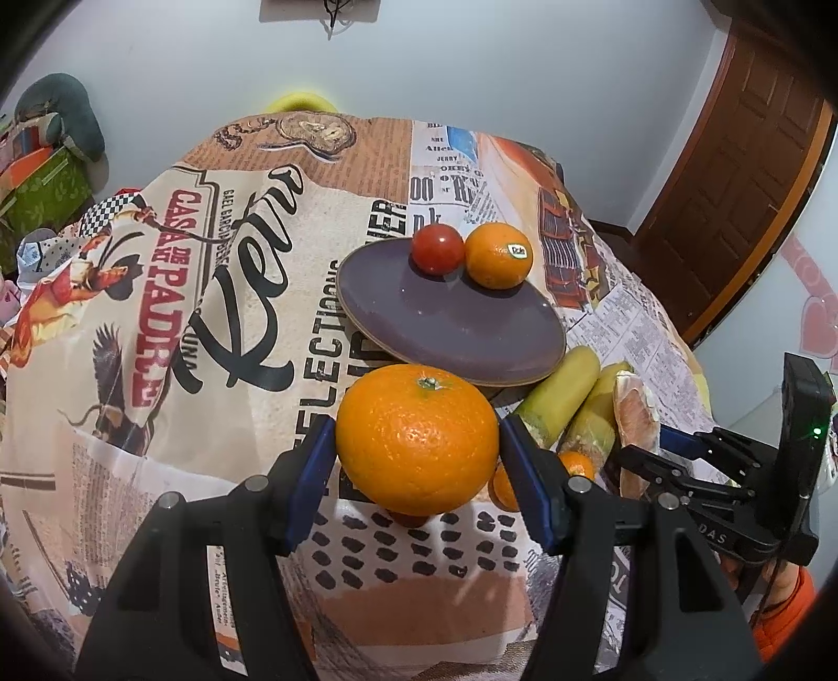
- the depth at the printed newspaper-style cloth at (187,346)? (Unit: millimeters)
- Maybe 173 mm.
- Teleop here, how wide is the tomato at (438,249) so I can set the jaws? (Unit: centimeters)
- About 4.8 cm across.
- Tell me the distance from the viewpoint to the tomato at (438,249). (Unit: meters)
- Roughly 0.277 m from the viewpoint.
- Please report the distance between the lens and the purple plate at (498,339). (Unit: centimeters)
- The depth is 25.5 cm.
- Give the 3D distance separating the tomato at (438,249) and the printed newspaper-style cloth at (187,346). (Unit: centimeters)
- Roughly 21.6 cm in a straight line.
